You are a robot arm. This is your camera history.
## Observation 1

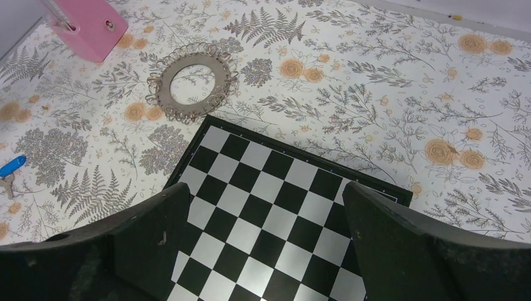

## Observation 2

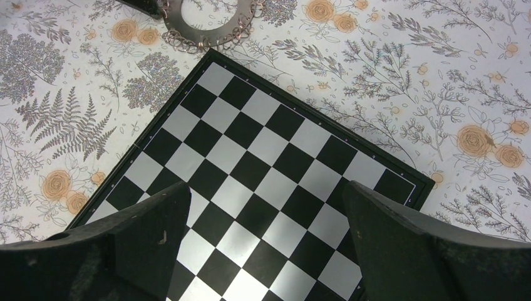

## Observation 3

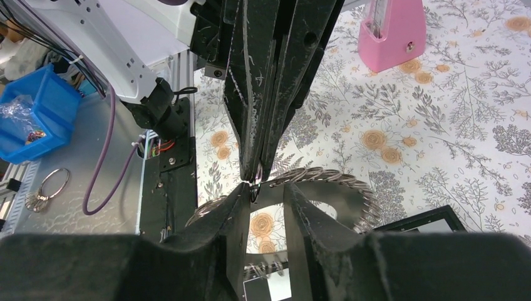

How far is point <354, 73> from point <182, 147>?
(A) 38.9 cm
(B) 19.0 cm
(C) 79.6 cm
A
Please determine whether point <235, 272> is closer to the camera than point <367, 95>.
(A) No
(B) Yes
B
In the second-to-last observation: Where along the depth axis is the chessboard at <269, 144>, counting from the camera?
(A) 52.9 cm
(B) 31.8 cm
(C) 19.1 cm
B
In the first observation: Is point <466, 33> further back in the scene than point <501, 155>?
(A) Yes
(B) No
A
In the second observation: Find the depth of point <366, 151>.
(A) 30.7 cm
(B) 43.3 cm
A
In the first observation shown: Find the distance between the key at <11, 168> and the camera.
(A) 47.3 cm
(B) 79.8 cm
A
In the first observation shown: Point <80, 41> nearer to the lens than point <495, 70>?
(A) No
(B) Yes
A
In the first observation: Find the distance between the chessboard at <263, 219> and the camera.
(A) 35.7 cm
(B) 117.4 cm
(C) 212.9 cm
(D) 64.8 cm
A
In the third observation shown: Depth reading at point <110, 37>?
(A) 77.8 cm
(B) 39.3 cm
B
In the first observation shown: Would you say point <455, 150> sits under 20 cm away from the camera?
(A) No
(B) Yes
A
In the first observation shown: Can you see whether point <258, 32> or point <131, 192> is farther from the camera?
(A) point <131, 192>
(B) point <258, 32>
B
